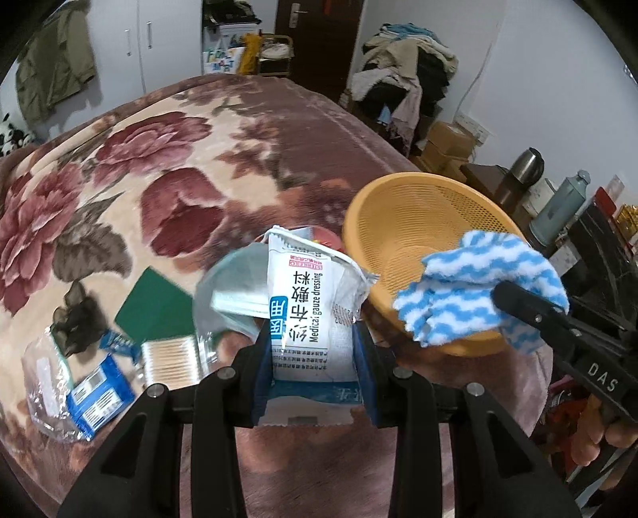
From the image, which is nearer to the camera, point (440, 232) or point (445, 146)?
point (440, 232)

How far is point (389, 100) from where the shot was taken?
1221 millimetres

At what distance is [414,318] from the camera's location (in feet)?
0.513

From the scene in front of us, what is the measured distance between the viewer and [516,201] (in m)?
0.817

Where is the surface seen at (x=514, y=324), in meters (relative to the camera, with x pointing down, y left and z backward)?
(0.041, -0.135, -0.127)

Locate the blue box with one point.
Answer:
(99, 393)

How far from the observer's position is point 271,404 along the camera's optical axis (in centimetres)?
9.7

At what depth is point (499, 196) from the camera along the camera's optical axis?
795 millimetres

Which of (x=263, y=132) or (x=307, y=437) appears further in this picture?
(x=263, y=132)

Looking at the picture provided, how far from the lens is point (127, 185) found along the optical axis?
1.347 feet

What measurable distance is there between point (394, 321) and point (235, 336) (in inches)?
7.18

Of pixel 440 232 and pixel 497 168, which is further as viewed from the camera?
pixel 497 168

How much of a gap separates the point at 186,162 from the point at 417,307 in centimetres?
54.7

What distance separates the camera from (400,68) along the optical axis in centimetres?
106.4

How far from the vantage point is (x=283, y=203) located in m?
0.400

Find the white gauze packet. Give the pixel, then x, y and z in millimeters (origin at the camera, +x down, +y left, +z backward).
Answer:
[308, 314], at (21, 4, -105)

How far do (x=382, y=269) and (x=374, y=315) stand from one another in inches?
2.95

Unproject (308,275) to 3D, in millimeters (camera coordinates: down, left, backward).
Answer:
(4, 5, -114)

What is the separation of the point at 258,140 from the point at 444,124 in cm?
120.8
